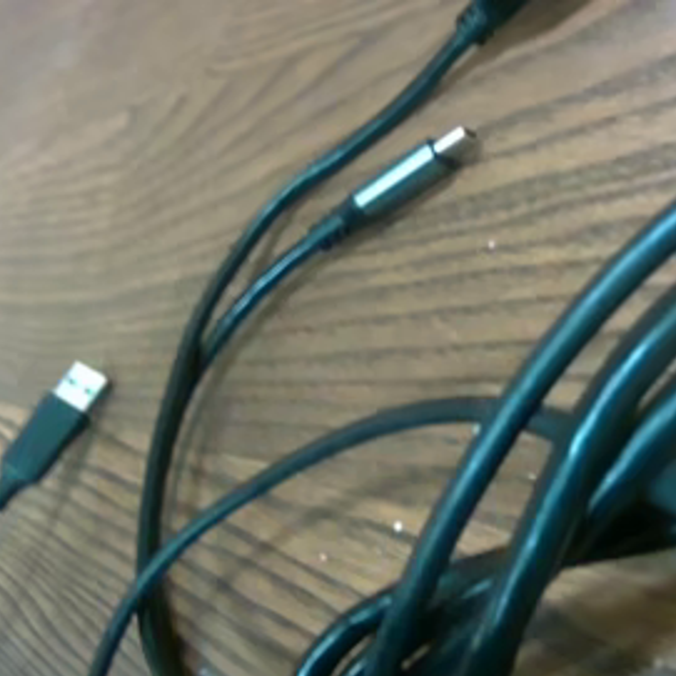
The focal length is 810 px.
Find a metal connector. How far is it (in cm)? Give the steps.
Location: (435, 160)
Opposite edges: (359, 210), (473, 134)
Apparent size = sqrt((473 - 359)**2 + (210 - 134)**2) = 137 px
Actual size ~ 3.0 cm
Distance = focal length * actual size / apparent size = 810 * 3.0 / 137 = 17.7 cm
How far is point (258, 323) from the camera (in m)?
0.206
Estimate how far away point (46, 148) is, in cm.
36.5
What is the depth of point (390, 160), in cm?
19.2
